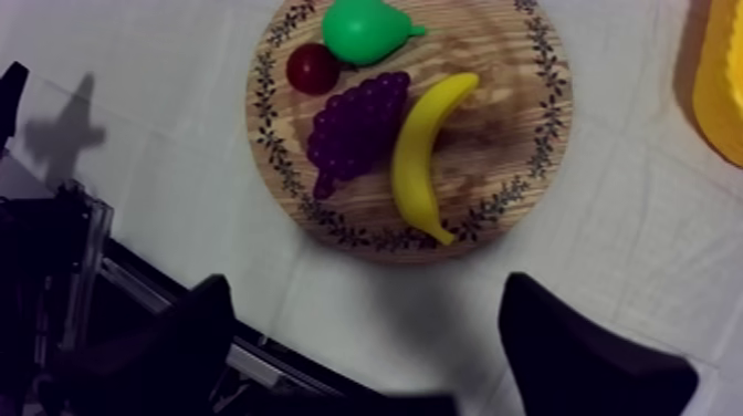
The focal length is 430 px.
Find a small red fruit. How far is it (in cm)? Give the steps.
Pixel: (313, 66)
Opposite edges: (294, 89), (328, 52)
Size in the image = √((328 − 294)² + (89 − 52)²) = 50 px
Actual size ≈ 4.5 cm
Depth = focal length × actual size ÷ size in the image = 430 × 4.5 ÷ 50 = 38.7 cm
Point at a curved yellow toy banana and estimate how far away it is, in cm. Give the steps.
Pixel: (420, 155)
Opposite edges: (418, 228), (441, 80)
Size in the image = √((441 − 418)² + (228 − 80)²) = 150 px
Actual size ≈ 12.8 cm
Depth = focal length × actual size ÷ size in the image = 430 × 12.8 ÷ 150 = 36.7 cm
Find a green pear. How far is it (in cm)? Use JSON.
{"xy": [365, 28], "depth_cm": 34.2}
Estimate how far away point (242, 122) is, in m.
0.416
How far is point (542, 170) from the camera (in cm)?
35.9
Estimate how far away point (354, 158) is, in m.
0.354
